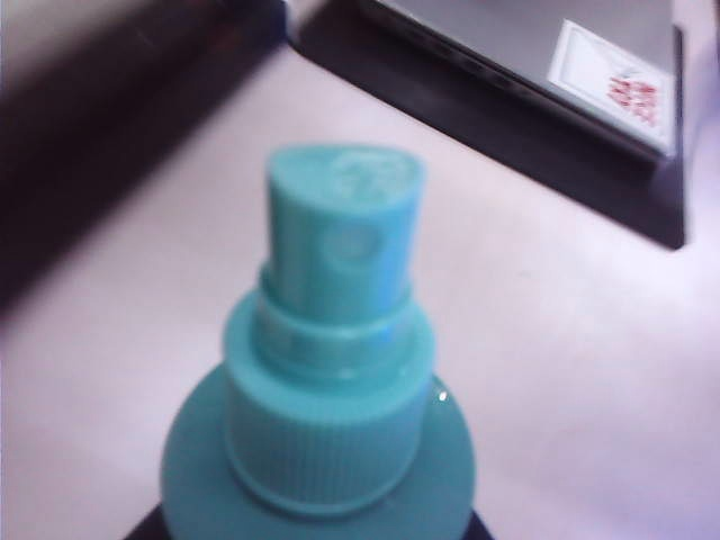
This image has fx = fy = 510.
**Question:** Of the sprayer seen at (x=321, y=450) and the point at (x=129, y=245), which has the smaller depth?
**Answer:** the sprayer seen at (x=321, y=450)

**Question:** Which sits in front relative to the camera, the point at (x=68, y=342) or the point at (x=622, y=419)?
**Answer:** the point at (x=68, y=342)

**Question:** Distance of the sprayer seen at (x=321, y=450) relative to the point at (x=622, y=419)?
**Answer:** 0.210 m

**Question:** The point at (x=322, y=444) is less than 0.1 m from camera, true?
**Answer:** yes

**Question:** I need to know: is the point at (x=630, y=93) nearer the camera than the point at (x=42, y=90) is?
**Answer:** no

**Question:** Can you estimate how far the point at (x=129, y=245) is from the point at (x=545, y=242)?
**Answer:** 0.208 m

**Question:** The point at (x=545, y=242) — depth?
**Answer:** 0.282 m

